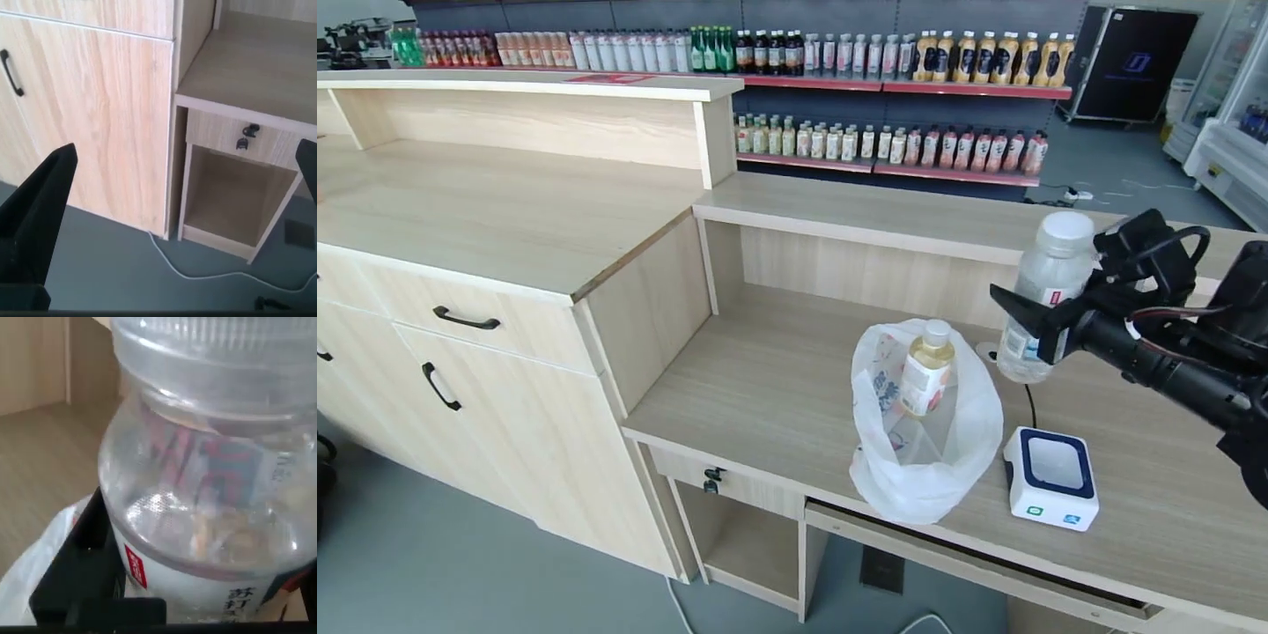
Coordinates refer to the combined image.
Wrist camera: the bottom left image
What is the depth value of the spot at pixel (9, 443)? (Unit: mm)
Approximately 576 millimetres.
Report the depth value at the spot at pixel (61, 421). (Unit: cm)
It's about 65.1 centimetres away.
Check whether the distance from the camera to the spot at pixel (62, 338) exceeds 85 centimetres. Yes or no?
No.
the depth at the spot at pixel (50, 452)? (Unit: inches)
It's 22.8 inches away.
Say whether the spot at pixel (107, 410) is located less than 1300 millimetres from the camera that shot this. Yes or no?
Yes.
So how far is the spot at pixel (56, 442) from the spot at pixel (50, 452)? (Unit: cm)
Estimated: 3.2 centimetres.
